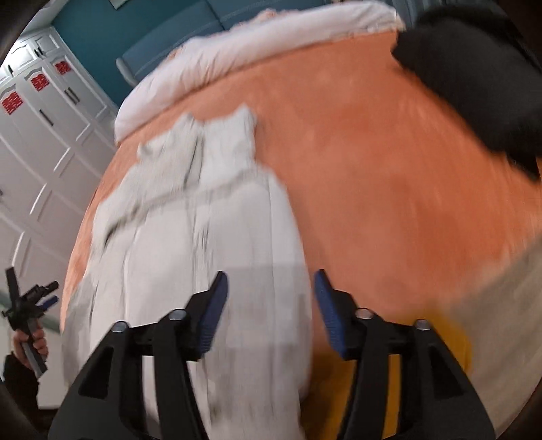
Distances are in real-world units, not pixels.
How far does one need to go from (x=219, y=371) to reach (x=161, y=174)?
35.2 cm

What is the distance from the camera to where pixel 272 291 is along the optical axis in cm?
17.0

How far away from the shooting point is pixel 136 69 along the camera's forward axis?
116.3 centimetres

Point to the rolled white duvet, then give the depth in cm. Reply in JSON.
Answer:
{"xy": [257, 47], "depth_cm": 63.9}

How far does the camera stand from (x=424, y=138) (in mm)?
227

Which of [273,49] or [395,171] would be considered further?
[273,49]

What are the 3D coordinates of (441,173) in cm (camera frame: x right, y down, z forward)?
(21.5, -6.1, 19.4)

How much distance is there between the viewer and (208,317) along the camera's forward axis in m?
0.081

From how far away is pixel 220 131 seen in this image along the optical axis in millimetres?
373

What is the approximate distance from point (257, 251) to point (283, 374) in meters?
0.112

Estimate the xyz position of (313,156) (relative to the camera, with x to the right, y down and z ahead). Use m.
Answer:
(0.061, -0.094, 0.286)

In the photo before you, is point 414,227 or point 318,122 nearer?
point 414,227

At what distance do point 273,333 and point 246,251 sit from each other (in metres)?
0.082

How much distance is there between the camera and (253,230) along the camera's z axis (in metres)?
0.210

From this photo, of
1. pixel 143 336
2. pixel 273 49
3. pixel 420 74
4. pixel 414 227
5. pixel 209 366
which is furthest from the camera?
pixel 273 49

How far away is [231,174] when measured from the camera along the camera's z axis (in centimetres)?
27.4

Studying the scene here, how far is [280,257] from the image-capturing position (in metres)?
0.184

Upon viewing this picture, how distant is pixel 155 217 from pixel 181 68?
848 millimetres
